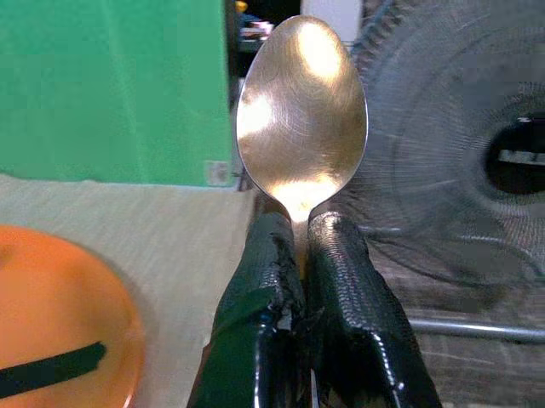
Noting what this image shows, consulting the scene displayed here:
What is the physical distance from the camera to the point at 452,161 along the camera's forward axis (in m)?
0.36

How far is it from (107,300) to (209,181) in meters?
0.14

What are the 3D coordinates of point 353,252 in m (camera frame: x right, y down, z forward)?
(0.018, 0.011, 0.075)

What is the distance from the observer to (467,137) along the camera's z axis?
34.9 cm

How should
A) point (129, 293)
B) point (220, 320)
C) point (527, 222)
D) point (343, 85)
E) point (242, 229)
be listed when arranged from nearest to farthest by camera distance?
point (220, 320) < point (343, 85) < point (129, 293) < point (242, 229) < point (527, 222)

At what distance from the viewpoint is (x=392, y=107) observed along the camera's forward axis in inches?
14.21

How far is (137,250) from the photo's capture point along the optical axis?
271 millimetres

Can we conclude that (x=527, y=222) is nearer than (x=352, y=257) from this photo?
No

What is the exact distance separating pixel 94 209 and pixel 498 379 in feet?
1.69

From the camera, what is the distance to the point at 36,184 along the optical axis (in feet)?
1.11

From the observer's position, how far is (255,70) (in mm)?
116

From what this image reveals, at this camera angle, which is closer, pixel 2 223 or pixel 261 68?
pixel 261 68

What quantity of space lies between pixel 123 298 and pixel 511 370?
1.590ft

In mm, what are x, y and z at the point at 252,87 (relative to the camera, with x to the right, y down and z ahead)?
(-7, -38, 116)

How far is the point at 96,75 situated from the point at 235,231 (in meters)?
0.16

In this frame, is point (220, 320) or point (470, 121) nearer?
point (220, 320)

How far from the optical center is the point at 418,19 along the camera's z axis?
32.2 centimetres

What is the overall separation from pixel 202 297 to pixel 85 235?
0.399 feet

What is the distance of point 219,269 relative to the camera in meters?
0.26

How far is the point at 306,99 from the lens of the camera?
0.11 meters

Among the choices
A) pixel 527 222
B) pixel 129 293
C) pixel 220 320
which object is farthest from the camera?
pixel 527 222

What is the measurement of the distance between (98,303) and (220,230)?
10.6 cm

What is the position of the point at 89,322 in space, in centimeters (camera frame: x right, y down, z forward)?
(-11.0, 7.4, 20.6)
